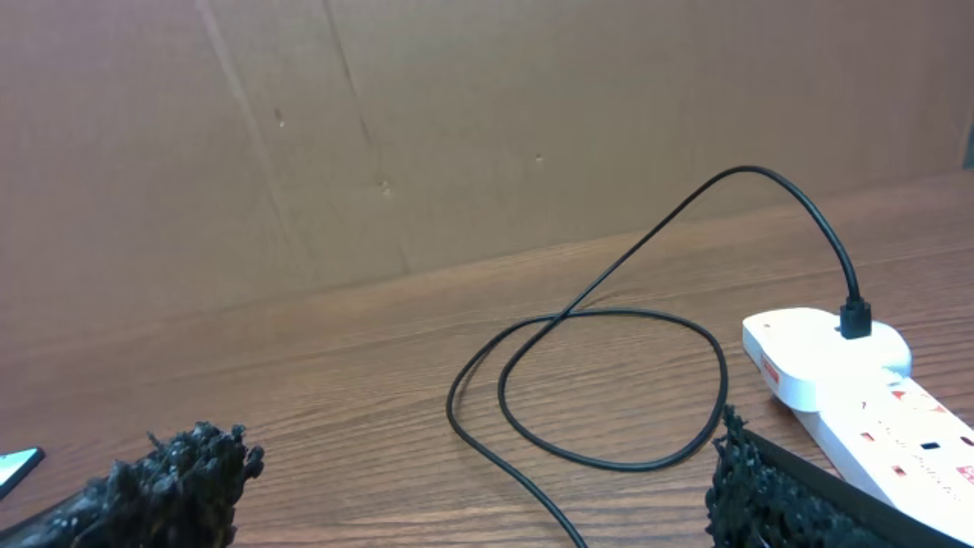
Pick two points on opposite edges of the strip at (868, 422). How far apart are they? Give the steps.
Physical size ~ 6.7 cm
Endpoints: (827, 457), (916, 384)
Apparent size = sqrt((916 - 827)**2 + (457 - 384)**2) = 115 px
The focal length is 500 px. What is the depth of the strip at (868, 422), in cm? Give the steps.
Distance from the camera = focal length * physical size / apparent size = 500 * 6.7 / 115 = 29.1 cm
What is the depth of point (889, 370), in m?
0.271
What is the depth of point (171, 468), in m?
0.074
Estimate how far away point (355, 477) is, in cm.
35.4
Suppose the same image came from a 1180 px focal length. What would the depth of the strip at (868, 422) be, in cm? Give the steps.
Distance from the camera = focal length * physical size / apparent size = 1180 * 6.7 / 115 = 68.7 cm
